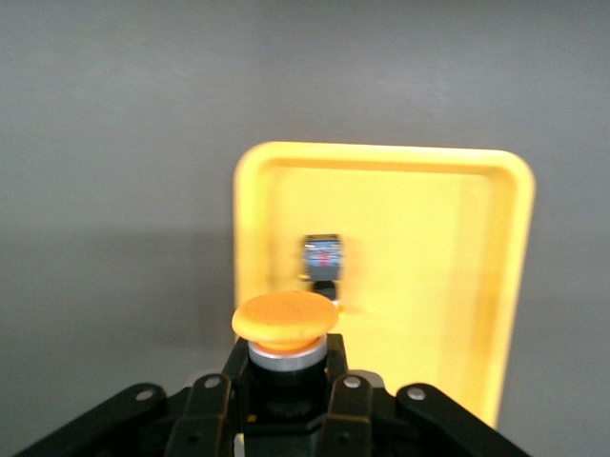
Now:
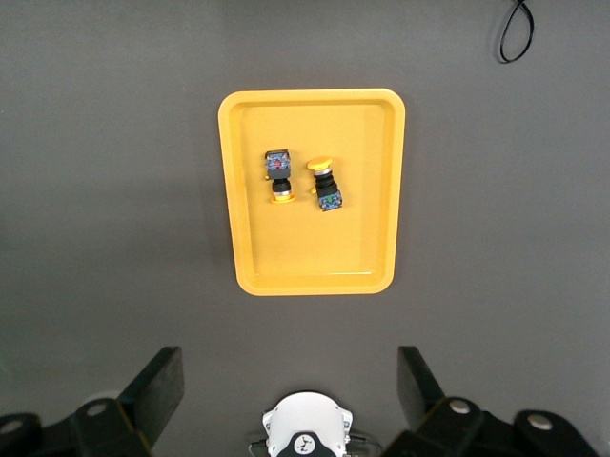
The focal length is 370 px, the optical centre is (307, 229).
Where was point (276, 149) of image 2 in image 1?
[322, 233]
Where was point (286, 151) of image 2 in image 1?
[336, 239]
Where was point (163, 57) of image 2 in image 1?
[162, 87]
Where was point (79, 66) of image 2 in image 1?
[36, 92]
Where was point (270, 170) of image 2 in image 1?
[310, 267]
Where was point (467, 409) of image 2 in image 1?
on the gripper
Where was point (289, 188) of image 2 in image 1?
[336, 297]
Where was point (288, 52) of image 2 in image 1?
[352, 90]
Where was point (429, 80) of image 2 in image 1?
[563, 143]
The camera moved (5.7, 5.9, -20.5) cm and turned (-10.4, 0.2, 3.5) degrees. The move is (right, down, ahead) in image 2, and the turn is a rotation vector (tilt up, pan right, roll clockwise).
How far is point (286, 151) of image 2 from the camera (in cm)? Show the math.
Match in image 1: (336, 239)
Lens distortion: small
Corrected for the turn = (336, 239) rotated by (10.4, -0.2, -3.5) degrees = (334, 170)
Shift in x = 334 − 286 = 48 px
Pixels from centre = 334 − 307 = 27 px
Depth = (focal length × move right − pixels from centre × move ahead) / shift = (370 × 5.7 − 27 × (-20.5)) / 48 = (2109 − (-553.5)) / 48 = 2662.5 / 48 = 55.5 cm
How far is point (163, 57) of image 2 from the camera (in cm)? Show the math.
Match in image 1: (162, 87)
Lens distortion: small
Corrected for the turn = (162, 87) rotated by (10.4, -0.2, -3.5) degrees = (136, 13)
Shift in y = 13 − 57 = -44 px
Pixels from centre = 13 − 229 = -216 px
Depth = (focal length × move down − pixels from centre × move ahead) / shift = (370 × 5.9 − (-216) × (-20.5)) / (-44) = (2183 − 4428) / (-44) = -2245 / (-44) = 51.0 cm
